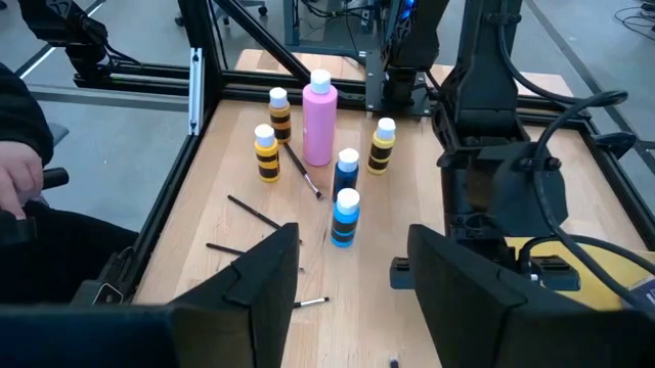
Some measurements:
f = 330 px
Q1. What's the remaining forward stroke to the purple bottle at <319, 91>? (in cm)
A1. 37.7 centimetres.

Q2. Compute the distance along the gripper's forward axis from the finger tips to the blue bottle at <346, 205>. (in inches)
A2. 10.7 inches.

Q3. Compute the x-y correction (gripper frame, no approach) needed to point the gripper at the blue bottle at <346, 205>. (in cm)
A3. 1.3 centimetres right and 11.4 centimetres down.

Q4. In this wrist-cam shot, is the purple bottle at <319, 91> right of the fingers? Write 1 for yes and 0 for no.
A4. 0

